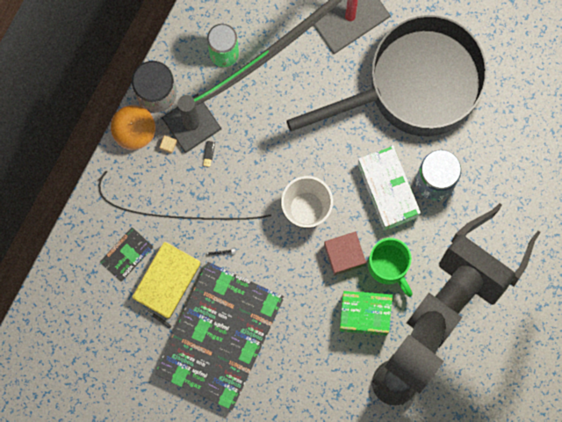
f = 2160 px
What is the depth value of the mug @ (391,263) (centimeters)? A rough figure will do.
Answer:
The mug @ (391,263) is at a depth of 384 cm.
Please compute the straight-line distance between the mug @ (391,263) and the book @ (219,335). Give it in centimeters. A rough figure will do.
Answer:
Between the mug @ (391,263) and the book @ (219,335), the distance is 33 cm.
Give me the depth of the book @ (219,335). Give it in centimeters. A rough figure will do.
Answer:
The camera sees the book @ (219,335) at a depth of 380 cm.
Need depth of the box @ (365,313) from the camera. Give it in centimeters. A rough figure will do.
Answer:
The box @ (365,313) is at a depth of 375 cm.
